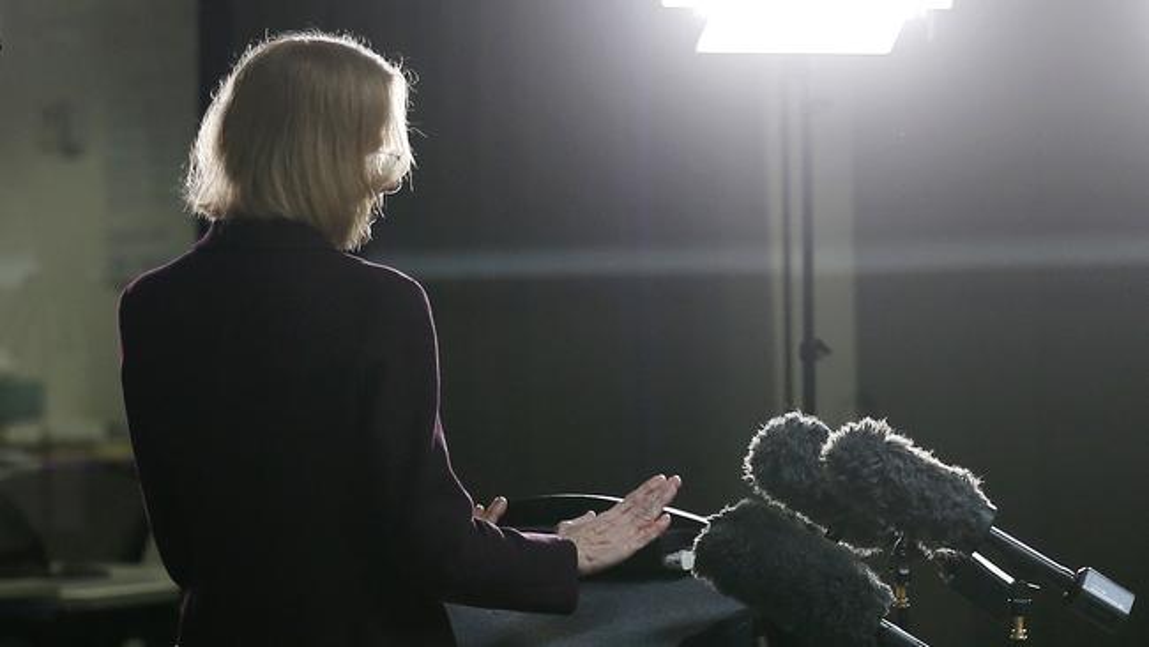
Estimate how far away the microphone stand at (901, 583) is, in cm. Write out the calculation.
Edges: (902, 536), (900, 627)
Real span across the line of sight ~ 10.7 cm
Span in the image = sqrt((902 - 900)**2 + (627 - 536)**2) = 91 px
Focal length ~ 2990 px
Depth = focal length * real span / span in the image = 2990 * 10.7 / 91 = 351.6 cm
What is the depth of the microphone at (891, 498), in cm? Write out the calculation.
Edges: (748, 444), (1008, 598)
Real span across the line of sight ~ 35.0 cm
Span in the image = sqrt((1008 - 748)**2 + (598 - 444)**2) = 302 px
Depth = focal length * real span / span in the image = 2990 * 35.0 / 302 = 346.5 cm
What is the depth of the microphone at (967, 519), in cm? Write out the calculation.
Edges: (823, 444), (1122, 621)
Real span across the line of sight ~ 39.4 cm
Span in the image = sqrt((1122 - 823)**2 + (621 - 444)**2) = 347 px
Depth = focal length * real span / span in the image = 2990 * 39.4 / 347 = 339.5 cm
